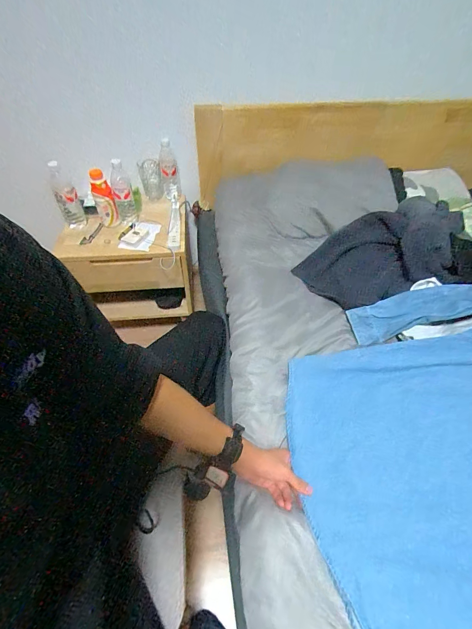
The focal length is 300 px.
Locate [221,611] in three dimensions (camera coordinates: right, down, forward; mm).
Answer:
(-39, 801, 821)

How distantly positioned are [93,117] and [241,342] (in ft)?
2.757

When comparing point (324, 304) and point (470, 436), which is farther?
point (324, 304)

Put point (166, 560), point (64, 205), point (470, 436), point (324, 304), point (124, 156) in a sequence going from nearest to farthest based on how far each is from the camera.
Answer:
point (166, 560), point (470, 436), point (324, 304), point (64, 205), point (124, 156)

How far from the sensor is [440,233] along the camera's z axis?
82.7 centimetres

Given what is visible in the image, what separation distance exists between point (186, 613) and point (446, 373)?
86.2 cm

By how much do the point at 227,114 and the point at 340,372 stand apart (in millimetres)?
984

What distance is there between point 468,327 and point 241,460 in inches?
22.53

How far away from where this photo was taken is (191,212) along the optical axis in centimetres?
138.3

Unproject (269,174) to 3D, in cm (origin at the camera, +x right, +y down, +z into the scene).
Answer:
(13.5, -57.2, 124.2)

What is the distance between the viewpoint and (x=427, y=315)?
0.727 metres

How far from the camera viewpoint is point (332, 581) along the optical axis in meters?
0.470

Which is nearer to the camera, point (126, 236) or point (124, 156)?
point (126, 236)

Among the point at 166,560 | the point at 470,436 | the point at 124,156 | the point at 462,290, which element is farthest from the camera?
the point at 124,156

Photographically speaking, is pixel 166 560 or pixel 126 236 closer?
pixel 166 560

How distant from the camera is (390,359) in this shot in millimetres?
710

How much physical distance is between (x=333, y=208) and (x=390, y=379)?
0.781 metres

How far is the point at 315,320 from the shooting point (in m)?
0.819

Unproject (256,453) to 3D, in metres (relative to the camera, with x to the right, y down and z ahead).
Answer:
(0.038, 0.259, 0.565)

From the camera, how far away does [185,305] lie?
135.3 cm

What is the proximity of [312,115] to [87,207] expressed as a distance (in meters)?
0.918

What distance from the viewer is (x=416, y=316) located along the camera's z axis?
0.741 m

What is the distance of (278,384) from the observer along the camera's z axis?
695 mm
